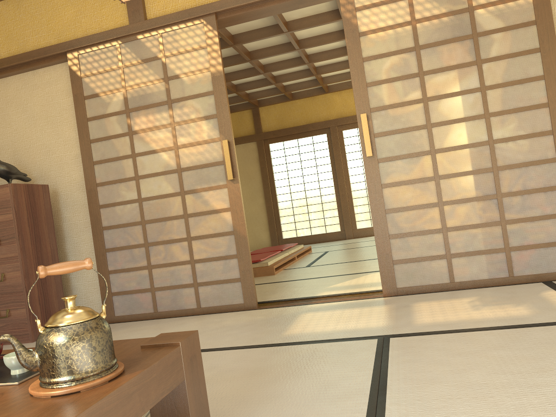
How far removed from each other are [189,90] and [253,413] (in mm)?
2684

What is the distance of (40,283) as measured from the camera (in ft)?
12.2

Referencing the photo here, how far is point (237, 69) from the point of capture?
24.8 ft

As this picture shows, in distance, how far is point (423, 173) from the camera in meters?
3.32

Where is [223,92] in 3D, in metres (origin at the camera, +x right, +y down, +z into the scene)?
(-0.41, -0.88, 3.65)

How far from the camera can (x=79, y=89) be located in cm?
395

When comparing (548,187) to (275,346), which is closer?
(275,346)

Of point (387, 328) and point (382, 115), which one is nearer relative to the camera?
point (387, 328)

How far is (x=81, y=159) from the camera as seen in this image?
396cm

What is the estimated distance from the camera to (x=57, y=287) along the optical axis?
12.7 feet

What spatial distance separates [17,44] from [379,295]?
3730 mm

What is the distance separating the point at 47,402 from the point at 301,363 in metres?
1.29

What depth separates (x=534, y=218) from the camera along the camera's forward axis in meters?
3.15

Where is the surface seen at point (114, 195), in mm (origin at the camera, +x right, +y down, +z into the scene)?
(-1329, -108, 3908)

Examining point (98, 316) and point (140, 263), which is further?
point (140, 263)

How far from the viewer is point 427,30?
329 centimetres

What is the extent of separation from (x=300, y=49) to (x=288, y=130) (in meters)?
3.02

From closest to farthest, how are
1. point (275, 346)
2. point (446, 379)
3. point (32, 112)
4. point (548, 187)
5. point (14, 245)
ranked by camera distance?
point (446, 379)
point (275, 346)
point (548, 187)
point (14, 245)
point (32, 112)

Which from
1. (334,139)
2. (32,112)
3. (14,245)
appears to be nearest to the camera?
(14,245)

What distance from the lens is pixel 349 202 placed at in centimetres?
942

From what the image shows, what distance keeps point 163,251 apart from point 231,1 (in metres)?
1.99

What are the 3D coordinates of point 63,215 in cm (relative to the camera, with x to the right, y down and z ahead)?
(-185, 6, 415)

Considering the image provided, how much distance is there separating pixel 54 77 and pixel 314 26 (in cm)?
317
